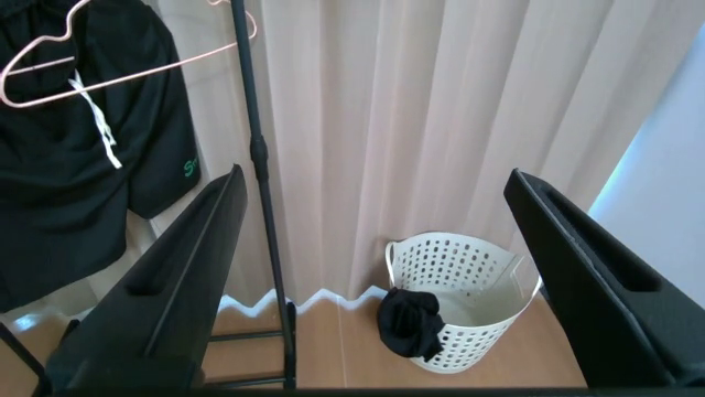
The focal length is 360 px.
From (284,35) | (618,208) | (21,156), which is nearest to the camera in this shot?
(21,156)

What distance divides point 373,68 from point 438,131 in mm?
257

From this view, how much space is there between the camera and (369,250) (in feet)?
4.01

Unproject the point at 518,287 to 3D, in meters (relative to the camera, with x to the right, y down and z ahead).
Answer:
(0.528, 0.285, 1.110)

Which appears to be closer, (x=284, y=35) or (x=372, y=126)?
(x=284, y=35)

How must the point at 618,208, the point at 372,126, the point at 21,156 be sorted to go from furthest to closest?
the point at 618,208 > the point at 372,126 > the point at 21,156

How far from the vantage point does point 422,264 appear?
1.29m

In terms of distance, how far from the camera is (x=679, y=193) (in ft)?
2.94

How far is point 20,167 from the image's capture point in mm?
559

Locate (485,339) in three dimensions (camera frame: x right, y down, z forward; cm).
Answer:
(38.6, 40.7, 100.8)

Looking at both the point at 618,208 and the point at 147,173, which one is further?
the point at 618,208

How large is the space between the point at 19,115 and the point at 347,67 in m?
0.59

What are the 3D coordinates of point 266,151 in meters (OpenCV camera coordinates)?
(-0.161, -0.086, 0.675)

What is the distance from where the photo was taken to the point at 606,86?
88.9 cm

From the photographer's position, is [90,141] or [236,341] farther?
[236,341]

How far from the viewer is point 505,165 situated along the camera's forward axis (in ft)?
3.39

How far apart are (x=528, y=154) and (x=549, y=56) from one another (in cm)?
28.5

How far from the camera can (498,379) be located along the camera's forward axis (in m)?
1.16

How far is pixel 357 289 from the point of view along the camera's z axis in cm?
133.1

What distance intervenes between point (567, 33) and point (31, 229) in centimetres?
114.3

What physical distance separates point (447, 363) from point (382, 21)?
96.2 cm

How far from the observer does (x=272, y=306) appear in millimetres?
1347

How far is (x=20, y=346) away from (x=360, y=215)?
3.444 feet
